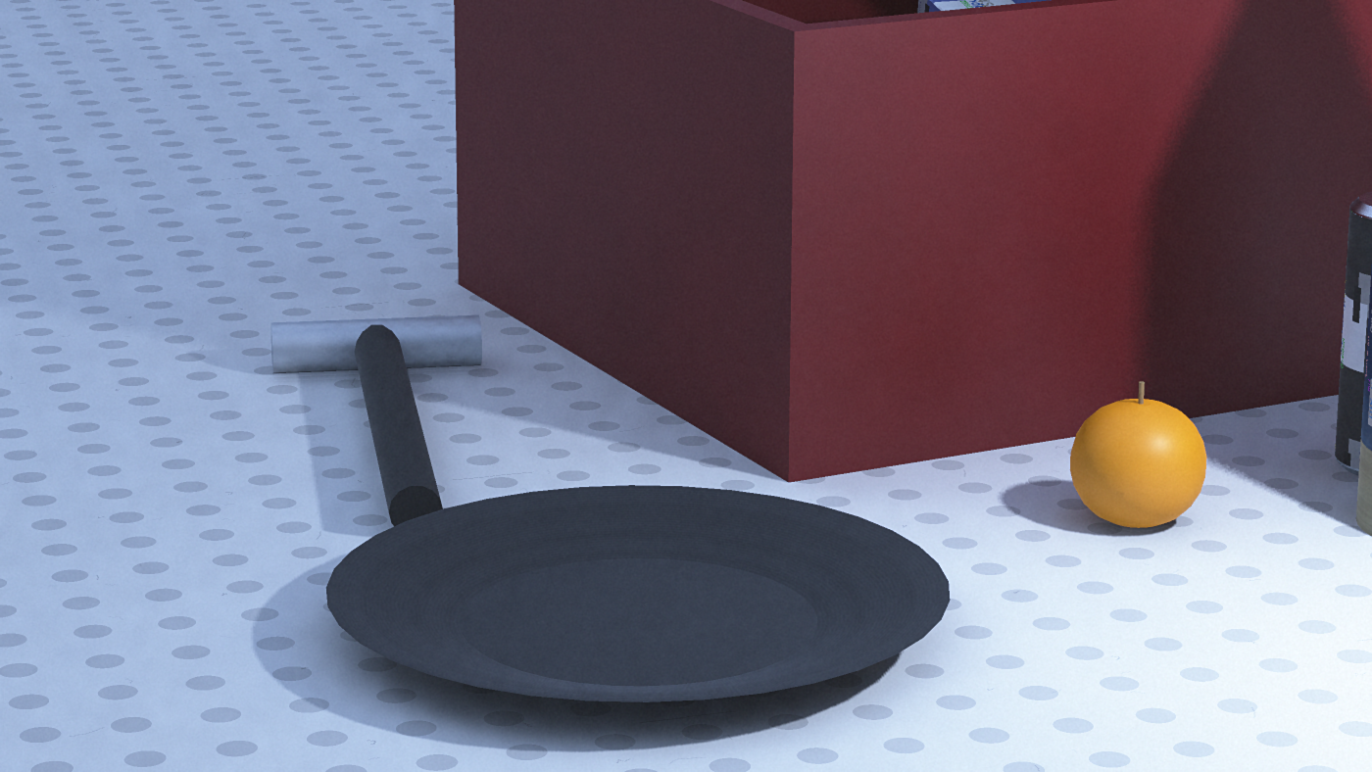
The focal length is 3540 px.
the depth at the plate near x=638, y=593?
1.54 m
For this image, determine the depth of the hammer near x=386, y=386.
1.76 m
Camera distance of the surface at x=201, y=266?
2.08 m
